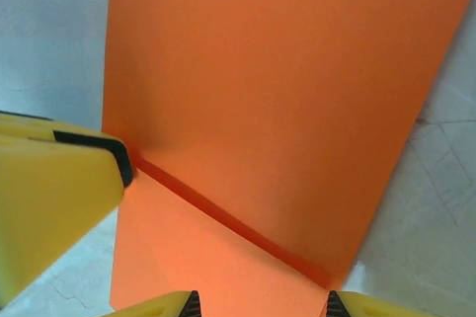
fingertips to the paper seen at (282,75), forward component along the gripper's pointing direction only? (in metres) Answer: ~0.030 metres
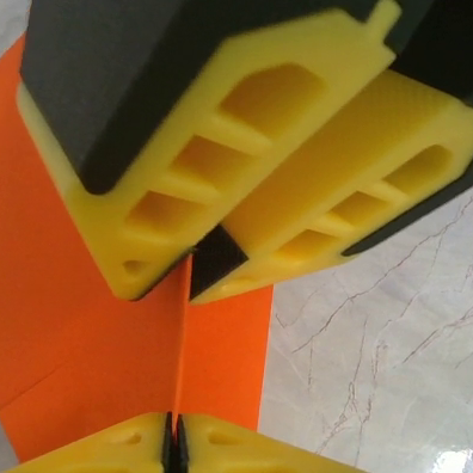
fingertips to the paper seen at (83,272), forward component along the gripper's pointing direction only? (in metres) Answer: ~0.046 metres
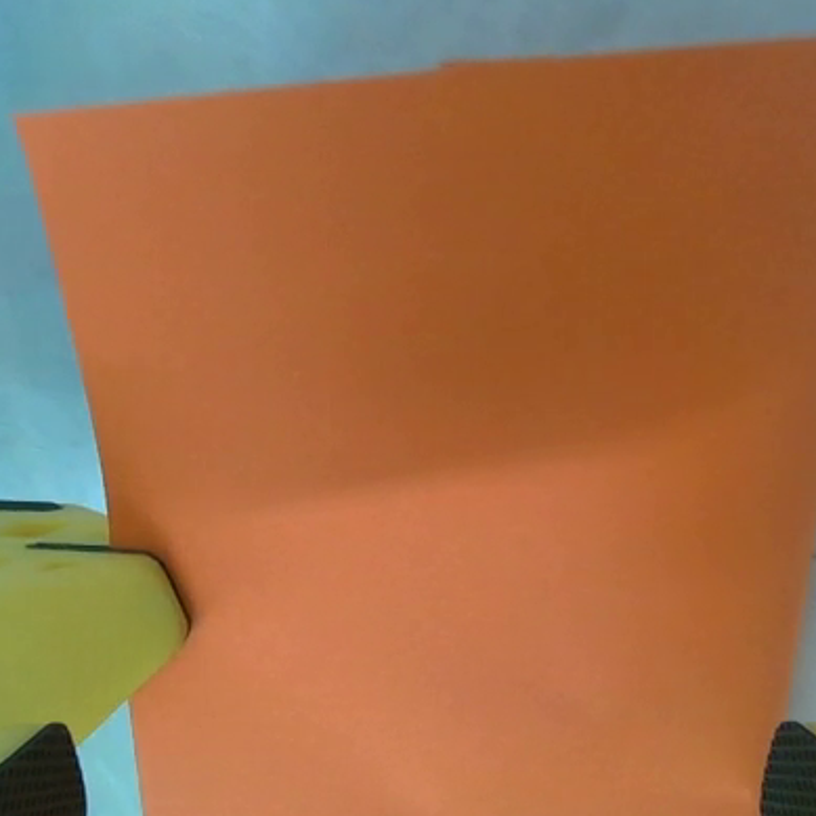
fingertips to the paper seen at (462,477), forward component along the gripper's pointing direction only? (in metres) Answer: ~0.038 metres
